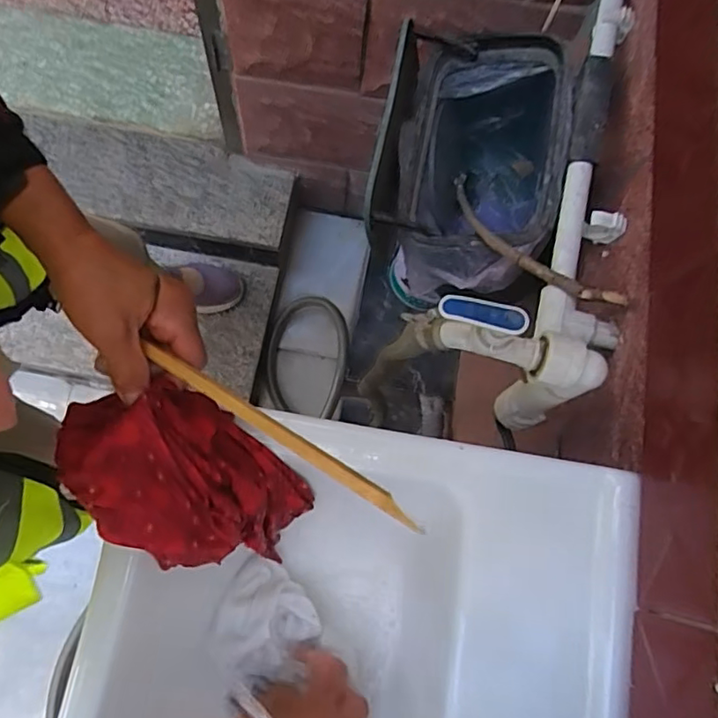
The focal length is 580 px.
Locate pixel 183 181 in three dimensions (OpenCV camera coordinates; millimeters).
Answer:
(-356, -357, 1148)

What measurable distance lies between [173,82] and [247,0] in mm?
491

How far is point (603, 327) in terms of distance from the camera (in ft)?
1.658

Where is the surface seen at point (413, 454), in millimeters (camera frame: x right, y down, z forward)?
(37, 66, 410)

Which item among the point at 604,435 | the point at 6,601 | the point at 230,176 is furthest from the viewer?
the point at 230,176

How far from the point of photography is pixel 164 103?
1.197 m

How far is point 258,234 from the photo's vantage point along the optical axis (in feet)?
3.675

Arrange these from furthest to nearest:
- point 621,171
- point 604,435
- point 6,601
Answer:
point 621,171
point 604,435
point 6,601

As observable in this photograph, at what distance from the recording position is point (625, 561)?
1.264ft

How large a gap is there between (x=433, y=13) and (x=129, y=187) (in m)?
0.683

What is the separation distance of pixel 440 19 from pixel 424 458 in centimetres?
63.0

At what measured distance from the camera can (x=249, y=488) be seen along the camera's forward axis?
0.386 m

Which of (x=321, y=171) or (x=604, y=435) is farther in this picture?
(x=321, y=171)

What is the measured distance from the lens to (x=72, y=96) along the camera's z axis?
1.192 metres

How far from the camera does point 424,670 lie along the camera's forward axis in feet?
1.468

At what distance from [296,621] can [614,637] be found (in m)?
0.226

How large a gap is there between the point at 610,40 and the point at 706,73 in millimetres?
254

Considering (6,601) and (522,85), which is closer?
(6,601)

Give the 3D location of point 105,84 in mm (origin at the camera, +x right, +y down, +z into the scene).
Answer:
(-543, -586, 1202)

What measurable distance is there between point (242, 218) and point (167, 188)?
168 millimetres

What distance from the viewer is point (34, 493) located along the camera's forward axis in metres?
0.410

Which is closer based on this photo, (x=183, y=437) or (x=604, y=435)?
(x=183, y=437)

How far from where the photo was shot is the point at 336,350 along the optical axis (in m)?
1.198
